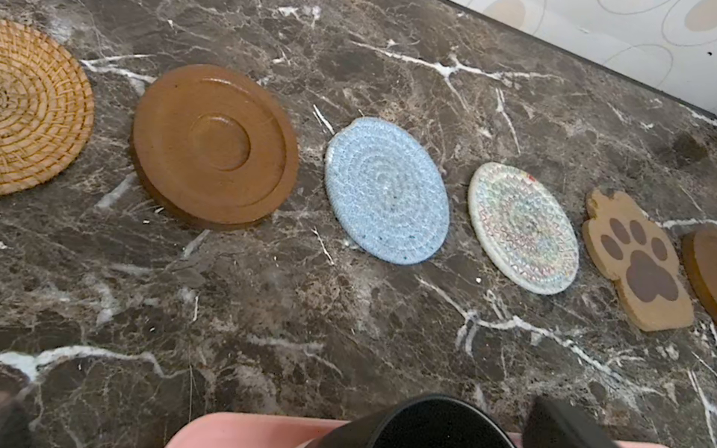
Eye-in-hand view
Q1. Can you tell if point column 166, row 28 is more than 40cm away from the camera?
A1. no

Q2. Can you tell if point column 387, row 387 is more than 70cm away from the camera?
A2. no

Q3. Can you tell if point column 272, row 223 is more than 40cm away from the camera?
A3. no

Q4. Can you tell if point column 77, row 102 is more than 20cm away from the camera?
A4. yes

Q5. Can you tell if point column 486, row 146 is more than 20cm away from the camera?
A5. yes

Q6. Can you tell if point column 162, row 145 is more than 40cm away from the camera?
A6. no

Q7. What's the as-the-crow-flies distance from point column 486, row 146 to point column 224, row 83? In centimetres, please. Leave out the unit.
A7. 24.7

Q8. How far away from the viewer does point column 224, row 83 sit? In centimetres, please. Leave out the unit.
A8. 32.2

